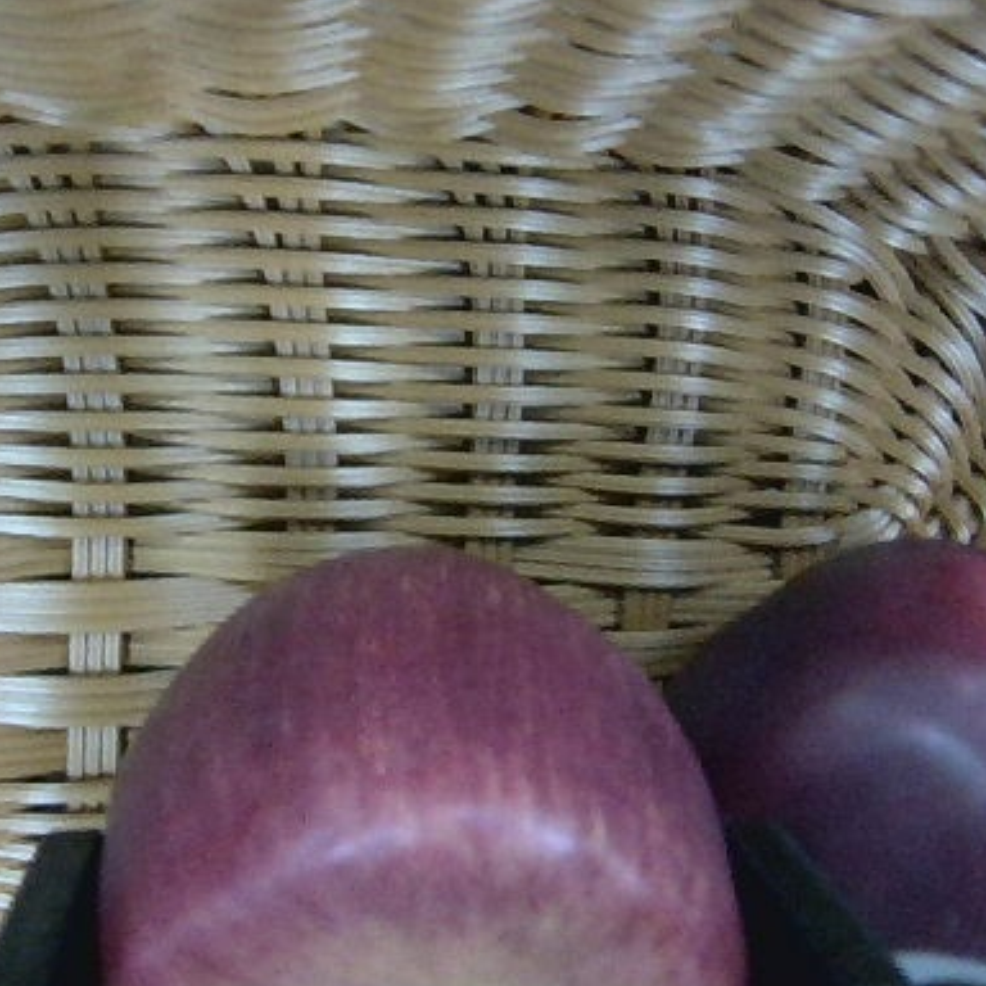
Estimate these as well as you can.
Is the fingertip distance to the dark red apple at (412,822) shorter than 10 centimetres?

Yes

